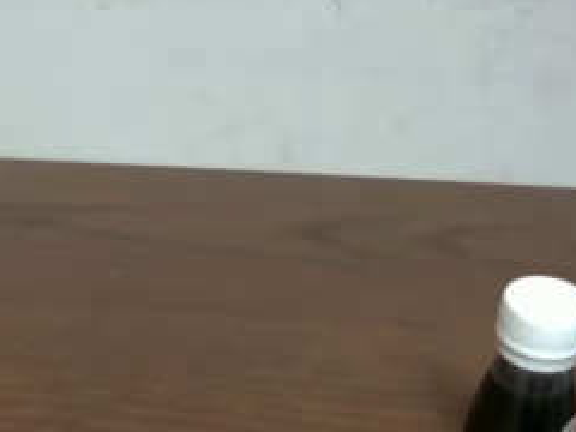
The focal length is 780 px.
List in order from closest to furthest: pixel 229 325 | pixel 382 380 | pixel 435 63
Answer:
1. pixel 382 380
2. pixel 229 325
3. pixel 435 63

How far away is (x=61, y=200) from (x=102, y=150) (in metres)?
0.06

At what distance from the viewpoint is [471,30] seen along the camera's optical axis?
547 millimetres

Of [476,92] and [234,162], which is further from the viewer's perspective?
[234,162]

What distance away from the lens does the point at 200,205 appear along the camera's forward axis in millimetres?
578

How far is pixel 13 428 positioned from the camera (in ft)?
1.18

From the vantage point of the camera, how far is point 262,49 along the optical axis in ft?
1.88

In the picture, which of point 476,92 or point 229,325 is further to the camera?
point 476,92

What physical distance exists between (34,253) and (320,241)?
0.19 meters

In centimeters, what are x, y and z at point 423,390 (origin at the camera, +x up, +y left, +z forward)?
(-8.8, -6.8, 38.4)

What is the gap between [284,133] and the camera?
601mm

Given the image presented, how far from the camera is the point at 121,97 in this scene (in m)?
0.61

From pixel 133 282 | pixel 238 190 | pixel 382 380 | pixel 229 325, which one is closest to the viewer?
pixel 382 380

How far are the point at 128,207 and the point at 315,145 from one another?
148mm

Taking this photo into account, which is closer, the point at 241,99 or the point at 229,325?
the point at 229,325

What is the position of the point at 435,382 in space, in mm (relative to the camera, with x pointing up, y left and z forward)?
(-85, -75, 390)

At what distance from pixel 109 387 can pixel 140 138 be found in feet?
0.91

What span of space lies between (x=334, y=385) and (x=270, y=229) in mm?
175

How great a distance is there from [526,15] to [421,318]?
0.23 metres

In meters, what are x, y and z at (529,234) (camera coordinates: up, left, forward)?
(-0.013, -0.166, 0.534)

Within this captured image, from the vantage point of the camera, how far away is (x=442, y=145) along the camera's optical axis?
590 millimetres

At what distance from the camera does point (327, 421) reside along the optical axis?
0.36 meters

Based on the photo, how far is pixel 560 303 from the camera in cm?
25.3
